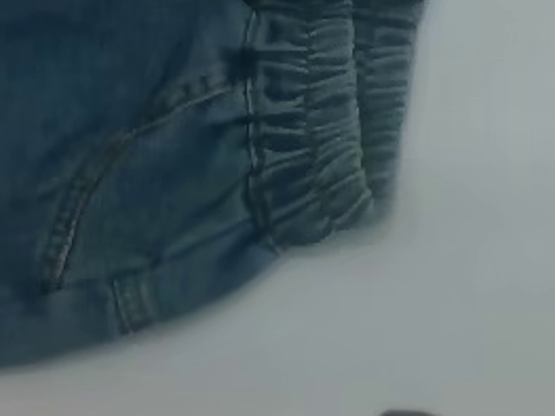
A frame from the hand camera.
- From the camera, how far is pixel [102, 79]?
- About 51.5 cm from the camera.
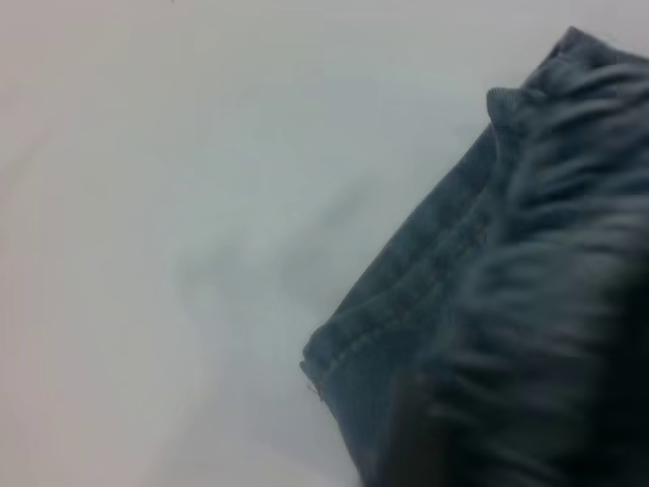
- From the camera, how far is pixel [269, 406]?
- About 28.2 cm from the camera.
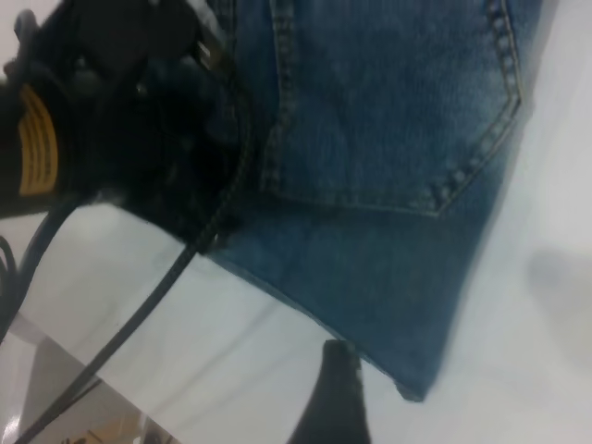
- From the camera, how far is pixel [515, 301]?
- About 29.6 cm from the camera.
